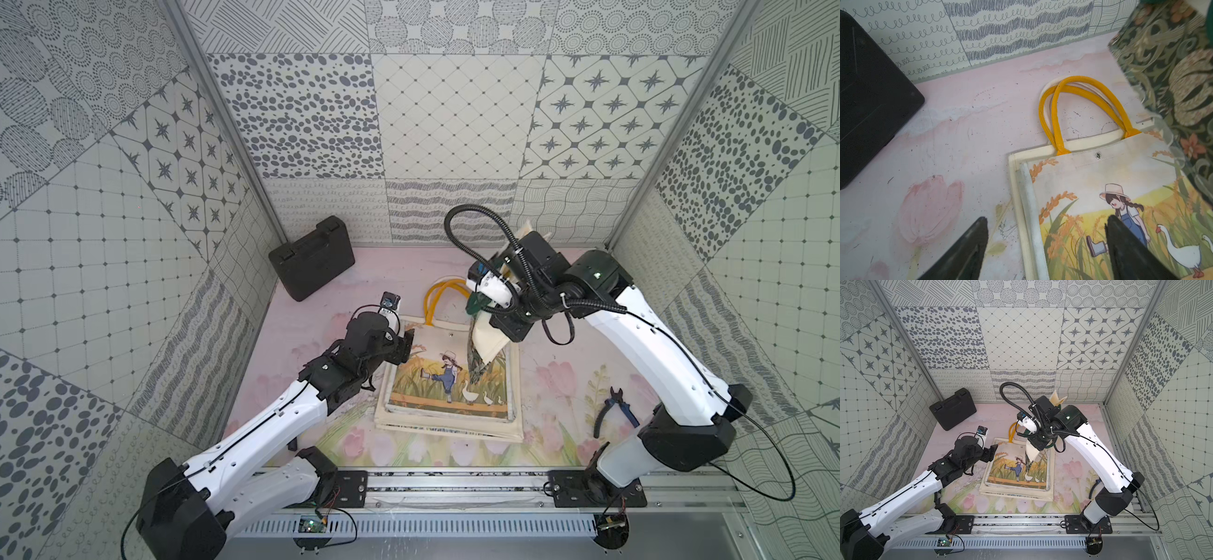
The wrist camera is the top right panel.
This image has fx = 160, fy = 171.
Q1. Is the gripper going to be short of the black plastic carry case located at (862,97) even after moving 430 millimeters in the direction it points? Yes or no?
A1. no

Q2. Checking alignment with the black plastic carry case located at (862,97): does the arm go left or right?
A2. left

